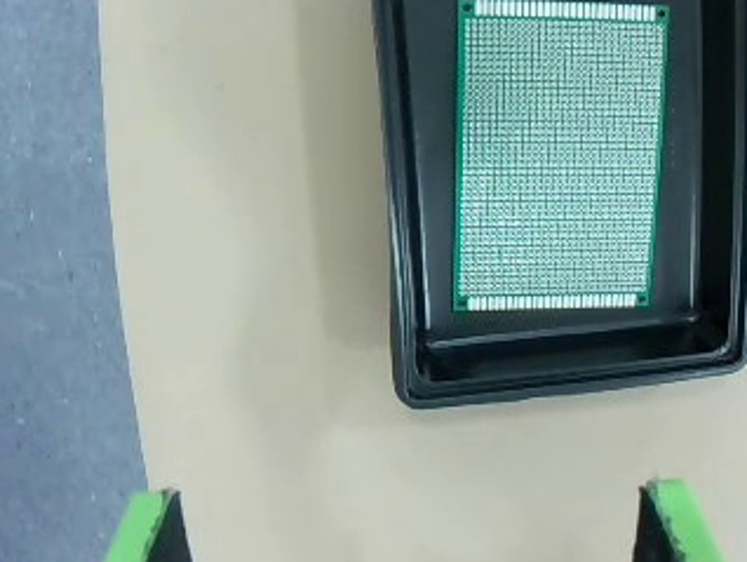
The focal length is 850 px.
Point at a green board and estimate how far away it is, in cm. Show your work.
Location: (560, 78)
Edges: (557, 308), (564, 3)
Span in pixels = sqrt((564 - 557)**2 + (308 - 3)**2) = 305 px
True span ~ 11.8 cm
Depth = focal length * true span / span in pixels = 850 * 11.8 / 305 = 32.9 cm
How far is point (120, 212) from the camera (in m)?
0.312
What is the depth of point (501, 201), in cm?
31.9
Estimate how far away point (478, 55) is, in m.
0.302
